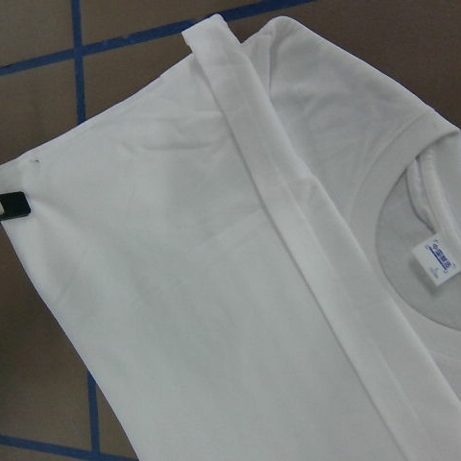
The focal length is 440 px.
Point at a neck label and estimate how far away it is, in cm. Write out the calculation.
Location: (433, 254)
Opposite edges: (424, 241), (450, 277)
Span in the image = sqrt((450 - 424)**2 + (277 - 241)**2) = 44 px
Real span ~ 3.0 cm
Depth = focal length * real span / span in the image = 440 * 3.0 / 44 = 30.0 cm
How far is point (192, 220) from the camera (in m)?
0.37
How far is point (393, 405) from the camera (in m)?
0.32
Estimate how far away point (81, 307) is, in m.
0.40
